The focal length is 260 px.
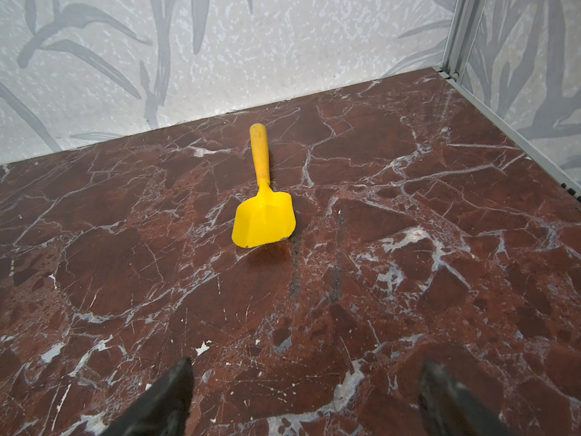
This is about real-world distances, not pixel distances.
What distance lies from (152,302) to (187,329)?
0.056 metres

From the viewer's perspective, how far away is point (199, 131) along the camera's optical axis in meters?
0.468

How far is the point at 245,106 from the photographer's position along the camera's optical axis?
52.5cm

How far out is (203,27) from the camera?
17.07 inches

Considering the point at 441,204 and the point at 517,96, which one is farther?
the point at 517,96

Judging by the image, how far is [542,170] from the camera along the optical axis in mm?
287

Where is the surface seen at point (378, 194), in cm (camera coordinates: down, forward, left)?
(-2.6, 30.9, -10.8)

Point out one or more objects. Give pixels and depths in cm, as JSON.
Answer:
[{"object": "shovel", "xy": [263, 206], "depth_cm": 31.6}]

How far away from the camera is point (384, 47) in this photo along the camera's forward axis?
479 mm

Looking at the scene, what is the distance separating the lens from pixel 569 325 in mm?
194

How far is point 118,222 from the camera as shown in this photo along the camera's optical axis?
0.360 meters

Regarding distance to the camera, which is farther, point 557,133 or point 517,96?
point 517,96

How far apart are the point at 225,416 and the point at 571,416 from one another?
9.76 inches

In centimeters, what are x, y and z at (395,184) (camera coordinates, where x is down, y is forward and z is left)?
(-3.9, 31.4, -13.1)

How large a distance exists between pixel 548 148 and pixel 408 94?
21.2 centimetres

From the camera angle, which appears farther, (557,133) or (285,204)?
(557,133)

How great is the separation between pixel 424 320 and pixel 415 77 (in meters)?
0.416

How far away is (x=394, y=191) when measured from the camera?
30.8 centimetres
